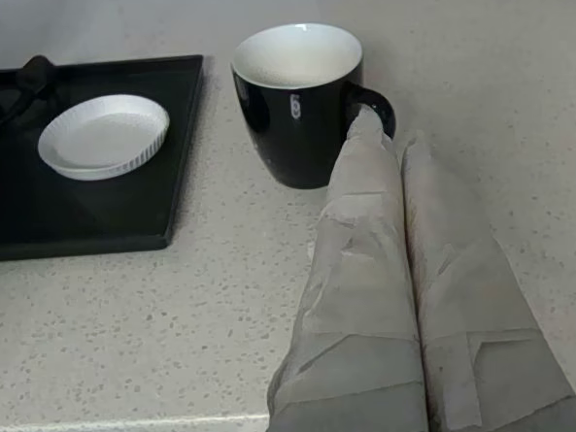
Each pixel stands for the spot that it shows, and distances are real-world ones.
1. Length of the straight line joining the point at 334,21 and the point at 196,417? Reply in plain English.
Straight-line distance, the point at 334,21 to the point at 196,417: 400 mm.
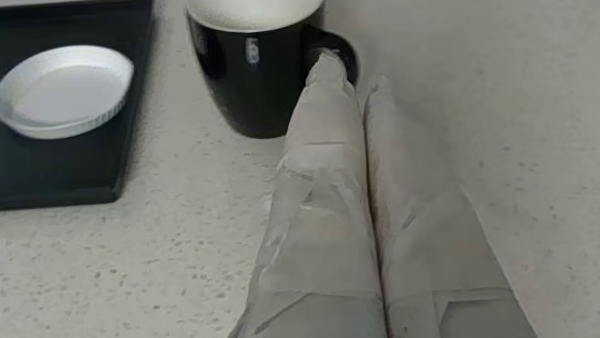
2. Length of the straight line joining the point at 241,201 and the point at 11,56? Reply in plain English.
Straight-line distance, the point at 241,201 to the point at 11,56: 238 mm.
